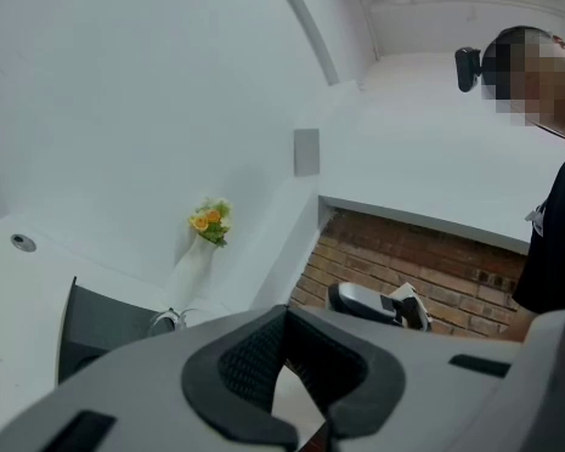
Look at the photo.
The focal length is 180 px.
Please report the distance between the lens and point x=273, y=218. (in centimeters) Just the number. 82.1
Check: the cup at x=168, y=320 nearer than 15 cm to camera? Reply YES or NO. NO
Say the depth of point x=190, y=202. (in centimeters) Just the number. 57.0
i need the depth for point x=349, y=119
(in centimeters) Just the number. 88.3
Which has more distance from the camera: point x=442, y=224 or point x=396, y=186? point x=396, y=186
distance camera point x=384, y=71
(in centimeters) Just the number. 105.8
